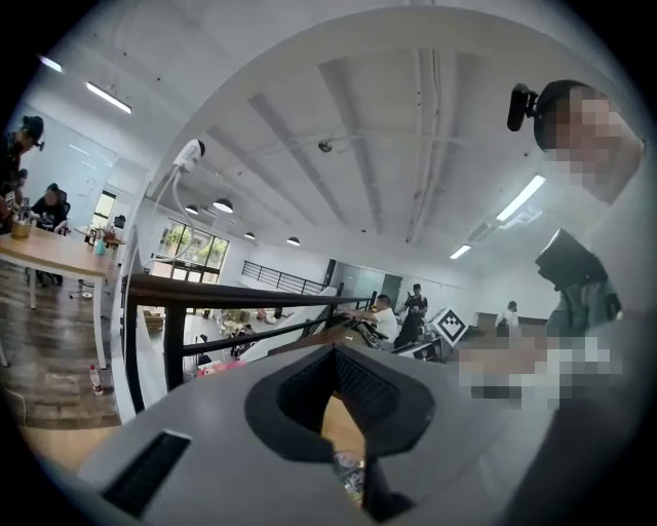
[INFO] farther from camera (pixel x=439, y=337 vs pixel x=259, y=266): Pixel x=259, y=266
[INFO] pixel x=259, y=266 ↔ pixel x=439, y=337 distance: 8.03 metres
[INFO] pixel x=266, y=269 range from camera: 7.26 metres
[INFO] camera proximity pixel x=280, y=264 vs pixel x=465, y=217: Pixel x=465, y=217
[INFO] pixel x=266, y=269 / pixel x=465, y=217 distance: 7.82 metres
